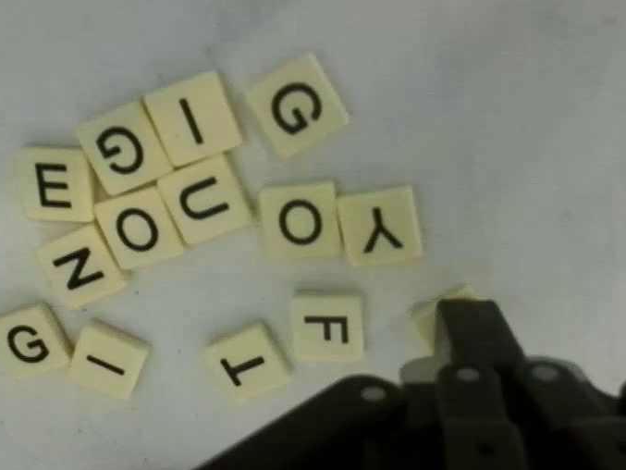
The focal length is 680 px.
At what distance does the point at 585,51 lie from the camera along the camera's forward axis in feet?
0.49

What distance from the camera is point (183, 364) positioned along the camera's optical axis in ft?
0.63

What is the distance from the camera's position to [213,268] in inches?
7.10

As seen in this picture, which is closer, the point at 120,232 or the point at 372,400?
the point at 372,400

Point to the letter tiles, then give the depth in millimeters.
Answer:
[139, 227], 178 millimeters

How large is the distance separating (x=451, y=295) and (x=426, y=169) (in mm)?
34

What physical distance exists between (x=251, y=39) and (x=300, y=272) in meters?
0.06

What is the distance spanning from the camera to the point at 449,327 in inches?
5.87

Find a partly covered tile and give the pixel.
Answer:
[427, 320]

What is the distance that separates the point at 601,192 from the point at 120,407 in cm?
14.5

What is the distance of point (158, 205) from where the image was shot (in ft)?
0.58

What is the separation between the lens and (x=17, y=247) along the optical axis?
0.619 feet

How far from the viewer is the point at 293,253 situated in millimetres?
174

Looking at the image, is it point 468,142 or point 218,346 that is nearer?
point 468,142

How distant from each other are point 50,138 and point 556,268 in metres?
0.13

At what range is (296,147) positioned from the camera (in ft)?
0.54

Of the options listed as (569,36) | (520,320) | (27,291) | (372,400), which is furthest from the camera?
(27,291)

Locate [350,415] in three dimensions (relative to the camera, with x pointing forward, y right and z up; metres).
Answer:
(0.112, 0.006, -0.030)

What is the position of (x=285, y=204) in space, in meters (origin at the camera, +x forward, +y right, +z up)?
(0.170, -0.007, 0.008)
